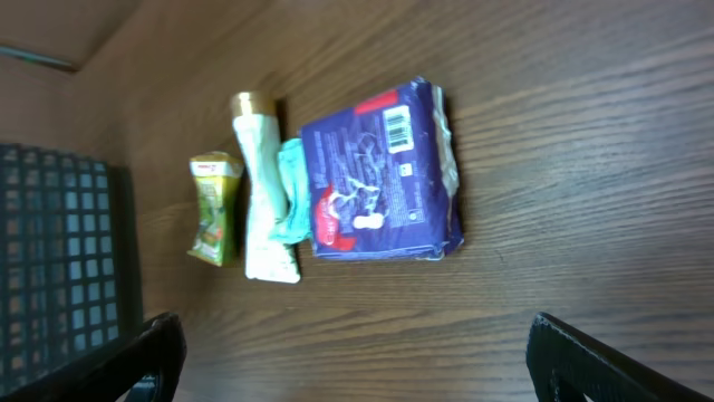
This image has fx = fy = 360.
If the purple pack got shoved toward the green packet @ column 216, row 168, would it move to the right from the camera's view?
=> No.
If a second camera were placed far out along the first camera's view direction, facing back at it, which object would it see as closer, the purple pack or the green packet @ column 216, row 168?
=> The green packet.
Starting above the green packet @ column 216, row 168, does the gripper need to move left in the image to reach the purple pack?
=> No.
If the green packet @ column 216, row 168 were put where the purple pack is and the purple pack where the green packet @ column 216, row 168 is, would the purple pack be moving toward the camera?
=> No.
